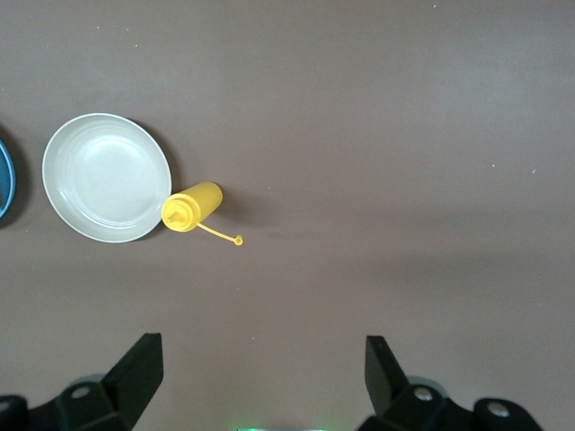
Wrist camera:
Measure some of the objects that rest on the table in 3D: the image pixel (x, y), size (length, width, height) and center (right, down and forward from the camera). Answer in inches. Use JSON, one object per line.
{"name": "yellow squeeze bottle", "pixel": [183, 211], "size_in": [3.8, 1.7, 6.3], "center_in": [-3.7, -0.4, 18.8]}

